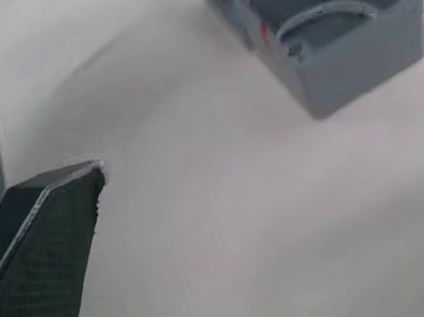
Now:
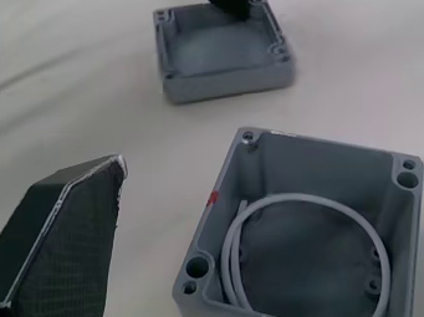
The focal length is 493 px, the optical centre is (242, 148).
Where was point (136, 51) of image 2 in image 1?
[194, 22]
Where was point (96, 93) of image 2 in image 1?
[171, 62]
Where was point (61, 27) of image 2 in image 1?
[132, 21]
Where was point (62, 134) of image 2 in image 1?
[154, 99]
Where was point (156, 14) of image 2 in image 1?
out of view
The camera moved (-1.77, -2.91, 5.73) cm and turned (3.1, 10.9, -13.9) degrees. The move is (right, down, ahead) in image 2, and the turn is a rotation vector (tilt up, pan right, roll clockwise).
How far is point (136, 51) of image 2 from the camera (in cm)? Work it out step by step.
Match in image 1: (194, 22)
Lens distortion: small
Corrected for the turn = (194, 22) rotated by (-3.1, -10.9, 13.9) degrees = (128, 27)
Shift in y = 27 - 51 = -24 px
Pixels from centre = 27 - 148 = -121 px
Depth = (focal length * move down - pixels from centre * move ahead) / shift = (493 * (-2.91) - (-121) * 5.73) / (-24) = (-1434.63 - (-693.33)) / (-24) = -741.3 / (-24) = 30.9 cm
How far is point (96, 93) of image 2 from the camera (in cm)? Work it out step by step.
Match in image 1: (171, 62)
Lens distortion: small
Corrected for the turn = (171, 62) rotated by (-3.1, -10.9, 13.9) degrees = (94, 59)
Shift in y = 59 - 93 = -34 px
Pixels from centre = 59 - 148 = -89 px
Depth = (focal length * move down - pixels from centre * move ahead) / shift = (493 * (-2.91) - (-89) * 5.73) / (-34) = (-1434.63 - (-509.97)) / (-34) = -924.66 / (-34) = 27.2 cm
